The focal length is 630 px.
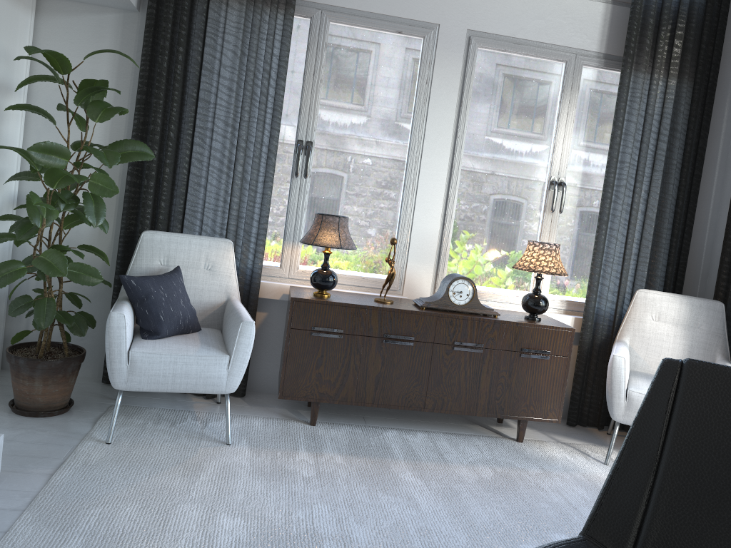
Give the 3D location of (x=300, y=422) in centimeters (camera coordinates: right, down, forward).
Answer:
(-31, 83, 302)

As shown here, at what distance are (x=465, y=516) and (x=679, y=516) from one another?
3.59 ft

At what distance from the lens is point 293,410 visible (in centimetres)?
320

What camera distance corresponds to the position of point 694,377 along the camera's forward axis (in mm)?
1400

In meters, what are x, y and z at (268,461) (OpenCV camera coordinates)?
(-0.39, 0.85, 2.53)

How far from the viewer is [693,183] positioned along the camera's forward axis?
11.6ft

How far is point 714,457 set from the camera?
132 cm

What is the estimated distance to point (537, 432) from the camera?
3.36m

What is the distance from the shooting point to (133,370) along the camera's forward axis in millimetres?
2508

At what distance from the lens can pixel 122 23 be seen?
3181 mm

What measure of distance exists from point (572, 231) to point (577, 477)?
1391 mm

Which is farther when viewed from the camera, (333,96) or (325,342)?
(333,96)

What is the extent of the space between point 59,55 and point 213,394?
172 cm

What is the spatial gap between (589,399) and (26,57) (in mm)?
3212

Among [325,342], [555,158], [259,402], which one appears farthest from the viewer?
[555,158]

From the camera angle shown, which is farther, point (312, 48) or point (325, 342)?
point (312, 48)

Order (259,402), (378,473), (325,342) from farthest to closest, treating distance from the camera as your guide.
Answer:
(259,402) > (325,342) > (378,473)

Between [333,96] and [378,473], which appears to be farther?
[333,96]

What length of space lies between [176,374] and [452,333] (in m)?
1.27

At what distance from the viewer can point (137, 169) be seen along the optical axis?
314cm

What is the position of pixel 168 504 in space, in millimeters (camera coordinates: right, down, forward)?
(-652, 847, 2090)

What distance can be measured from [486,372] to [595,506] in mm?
1691

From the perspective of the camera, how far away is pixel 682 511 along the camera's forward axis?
51.6 inches
